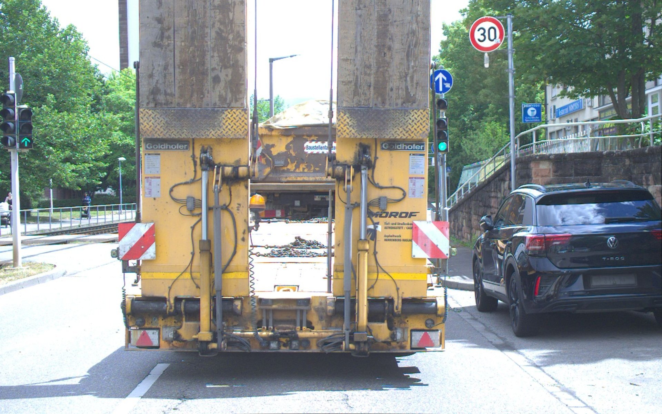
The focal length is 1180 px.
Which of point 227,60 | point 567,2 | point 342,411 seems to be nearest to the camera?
point 342,411

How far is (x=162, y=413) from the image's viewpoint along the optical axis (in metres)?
8.26

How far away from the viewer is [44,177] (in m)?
64.9

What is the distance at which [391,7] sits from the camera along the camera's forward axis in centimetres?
888

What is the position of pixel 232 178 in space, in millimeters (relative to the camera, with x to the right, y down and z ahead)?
(-726, -184, 8935)

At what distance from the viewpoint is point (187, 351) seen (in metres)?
9.24

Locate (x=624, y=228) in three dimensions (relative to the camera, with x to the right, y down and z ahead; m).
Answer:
(2.91, 0.25, 11.66)

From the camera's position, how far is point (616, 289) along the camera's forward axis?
1151 centimetres

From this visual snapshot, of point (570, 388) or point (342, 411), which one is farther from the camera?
point (570, 388)

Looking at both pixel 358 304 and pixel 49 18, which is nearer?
pixel 358 304

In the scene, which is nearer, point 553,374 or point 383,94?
point 383,94

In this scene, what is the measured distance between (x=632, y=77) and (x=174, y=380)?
15466mm

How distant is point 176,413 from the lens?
322 inches

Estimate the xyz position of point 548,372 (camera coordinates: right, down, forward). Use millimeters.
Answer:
(1872, 1437, 10065)

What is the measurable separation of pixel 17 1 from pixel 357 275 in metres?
57.2

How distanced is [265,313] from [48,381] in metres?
1.85

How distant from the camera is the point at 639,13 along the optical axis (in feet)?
70.7

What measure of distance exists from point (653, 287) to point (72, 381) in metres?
5.60

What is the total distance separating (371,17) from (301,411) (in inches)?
117

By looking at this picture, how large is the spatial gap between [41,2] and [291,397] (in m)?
57.4

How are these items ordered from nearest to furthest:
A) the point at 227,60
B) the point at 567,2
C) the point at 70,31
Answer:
the point at 227,60
the point at 567,2
the point at 70,31

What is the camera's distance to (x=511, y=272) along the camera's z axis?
38.5 ft

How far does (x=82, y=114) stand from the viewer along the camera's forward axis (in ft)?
210
